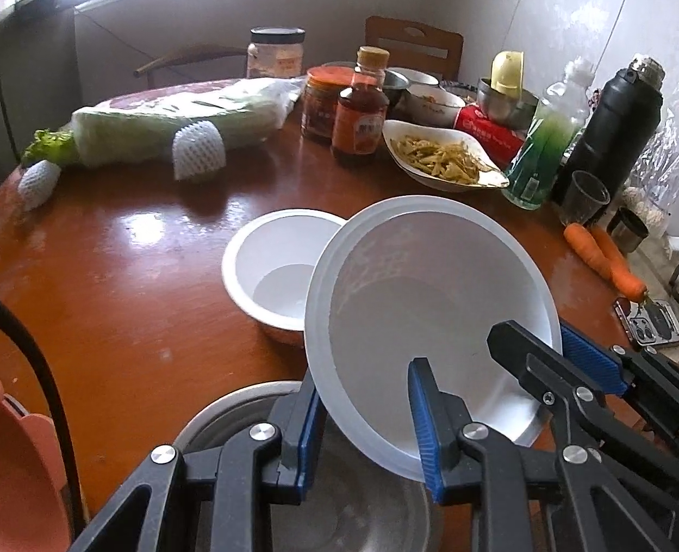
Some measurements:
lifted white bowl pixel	<430, 304>
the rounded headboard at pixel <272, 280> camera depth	Rounded headboard not visible
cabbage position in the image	<175, 125>
